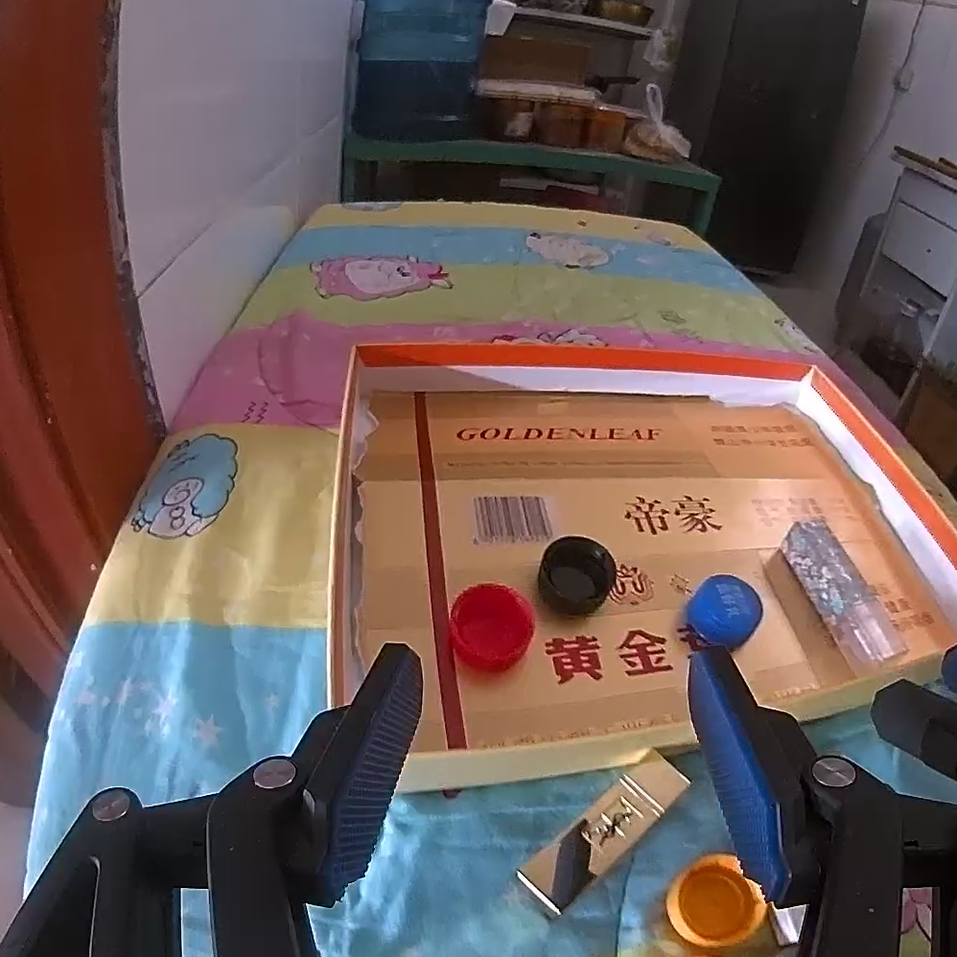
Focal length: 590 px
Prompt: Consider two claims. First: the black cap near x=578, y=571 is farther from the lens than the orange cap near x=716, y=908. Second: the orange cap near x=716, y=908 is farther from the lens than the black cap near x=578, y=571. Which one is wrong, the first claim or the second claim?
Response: the second claim

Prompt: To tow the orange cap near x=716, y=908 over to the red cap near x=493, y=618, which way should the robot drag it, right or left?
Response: left

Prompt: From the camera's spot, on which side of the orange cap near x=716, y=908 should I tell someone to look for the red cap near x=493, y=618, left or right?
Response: left

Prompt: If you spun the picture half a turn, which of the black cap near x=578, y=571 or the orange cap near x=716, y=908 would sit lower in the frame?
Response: the black cap

